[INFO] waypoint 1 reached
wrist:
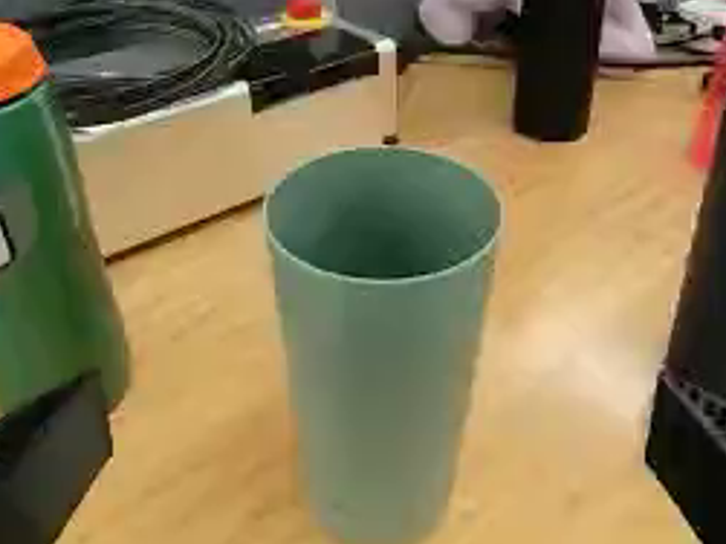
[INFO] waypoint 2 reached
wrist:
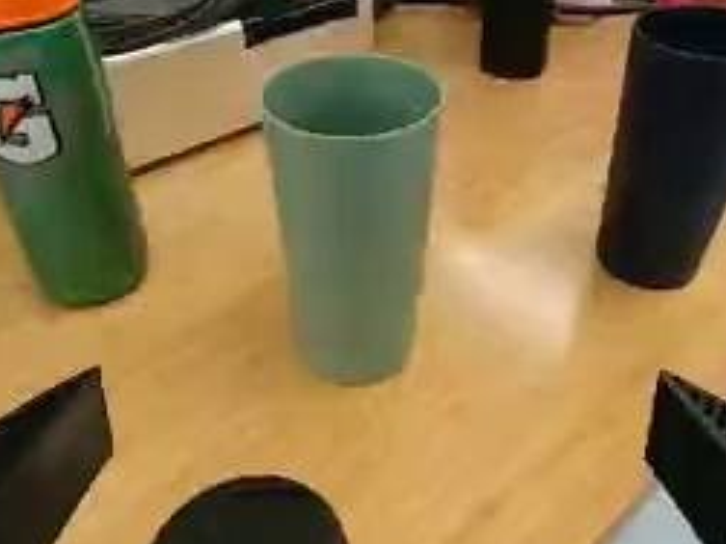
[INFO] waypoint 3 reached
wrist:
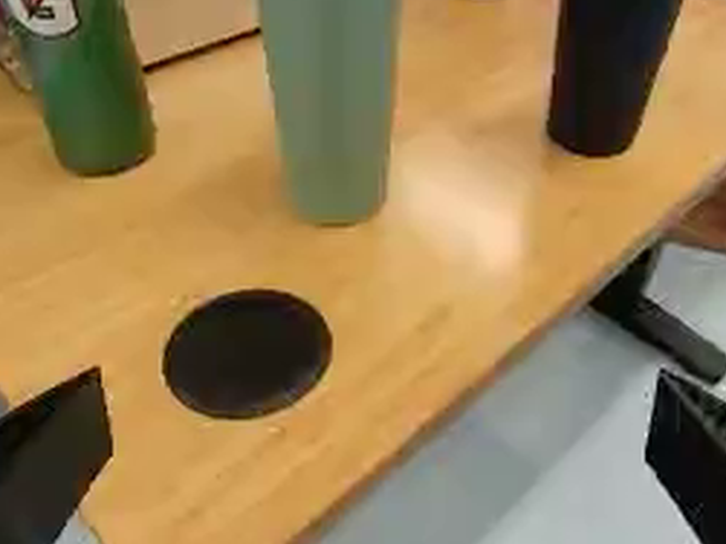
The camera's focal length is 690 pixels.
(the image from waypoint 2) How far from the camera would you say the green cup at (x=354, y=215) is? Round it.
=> ~13 inches
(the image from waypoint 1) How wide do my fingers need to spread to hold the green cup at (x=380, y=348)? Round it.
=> ~3 inches
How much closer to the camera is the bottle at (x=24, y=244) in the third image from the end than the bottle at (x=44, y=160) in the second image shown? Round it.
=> 3 inches
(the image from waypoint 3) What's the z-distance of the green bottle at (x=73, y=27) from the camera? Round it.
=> ~17 inches
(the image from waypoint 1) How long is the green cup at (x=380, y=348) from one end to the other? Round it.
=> ~7 inches
